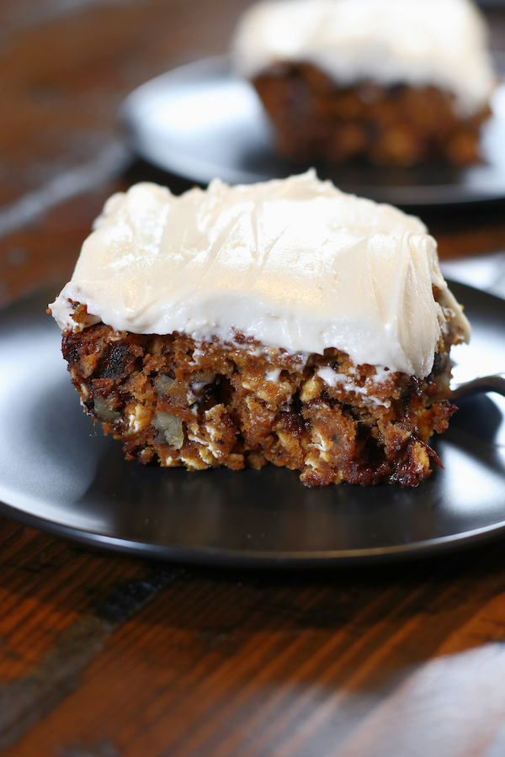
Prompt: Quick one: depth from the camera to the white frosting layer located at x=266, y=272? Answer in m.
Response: 0.261 m.

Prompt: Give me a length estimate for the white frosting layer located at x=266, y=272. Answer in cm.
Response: 7.5 cm.

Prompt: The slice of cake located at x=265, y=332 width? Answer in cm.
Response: 7.9 cm.

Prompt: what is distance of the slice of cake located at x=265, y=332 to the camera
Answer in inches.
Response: 10.1 in.

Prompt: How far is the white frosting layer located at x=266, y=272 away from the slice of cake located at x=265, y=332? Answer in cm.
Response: 1.3 cm.

